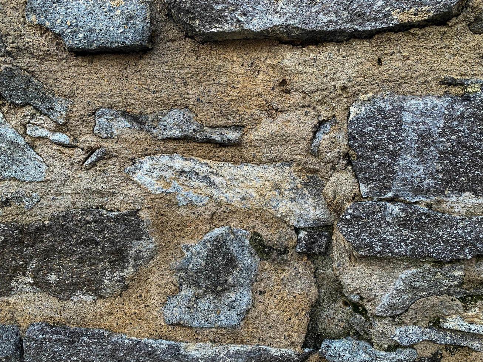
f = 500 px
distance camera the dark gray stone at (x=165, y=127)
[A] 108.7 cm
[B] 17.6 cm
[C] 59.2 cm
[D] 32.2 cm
C
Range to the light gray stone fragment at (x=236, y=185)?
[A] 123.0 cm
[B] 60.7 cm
B
